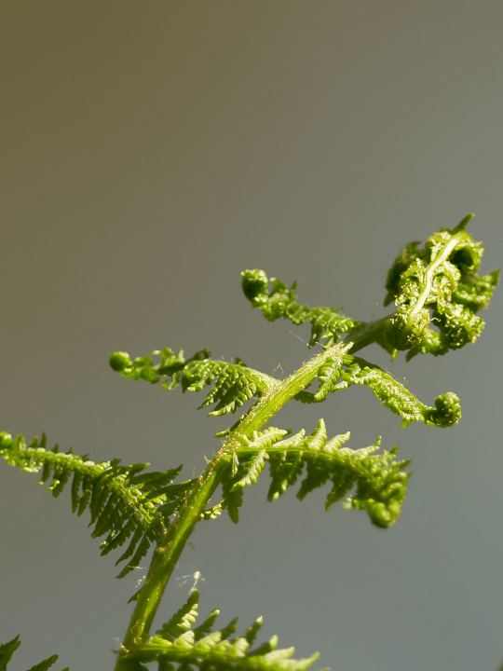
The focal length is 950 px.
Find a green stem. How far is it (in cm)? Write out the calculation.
Location: (202, 499)
Edge pixels: (115, 670), (339, 343)
Size in the image = sqrt((339 - 115)^2 + (670 - 343)^2) = 396 px
Actual size: about 8.1 cm
Depth = focal length * actual size / size in the image = 950 * 8.1 / 396 = 19.4 cm
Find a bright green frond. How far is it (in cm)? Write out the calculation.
Location: (318, 472)
Edge pixels: (228, 466), (407, 479)
Size in the image = sqrt((407 - 228)^2 + (479 - 466)^2) = 179 px
Actual size: about 3.5 cm
Depth = focal length * actual size / size in the image = 950 * 3.5 / 179 = 18.6 cm
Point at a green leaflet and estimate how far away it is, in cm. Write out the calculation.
Location: (214, 646)
Edge pixels: (125, 653), (326, 670)
Size in the image = sqrt((326 - 125)^2 + (670 - 653)^2) = 202 px
Actual size: about 3.6 cm
Depth = focal length * actual size / size in the image = 950 * 3.6 / 202 = 16.9 cm
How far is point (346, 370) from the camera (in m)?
0.22
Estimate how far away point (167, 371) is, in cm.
21.6
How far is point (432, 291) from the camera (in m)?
0.23
